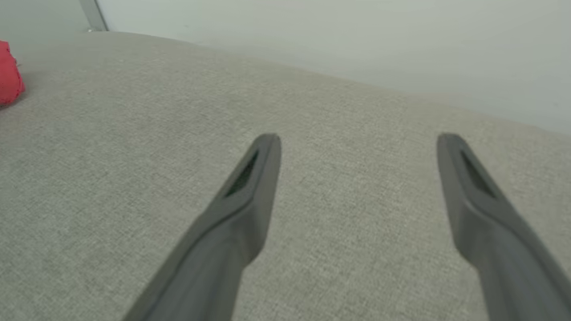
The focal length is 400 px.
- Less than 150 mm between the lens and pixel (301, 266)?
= No.
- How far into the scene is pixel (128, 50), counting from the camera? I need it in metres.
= 0.513
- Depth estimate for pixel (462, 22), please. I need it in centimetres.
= 43.5
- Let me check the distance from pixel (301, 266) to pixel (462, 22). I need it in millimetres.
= 376
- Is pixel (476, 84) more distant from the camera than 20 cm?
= Yes.
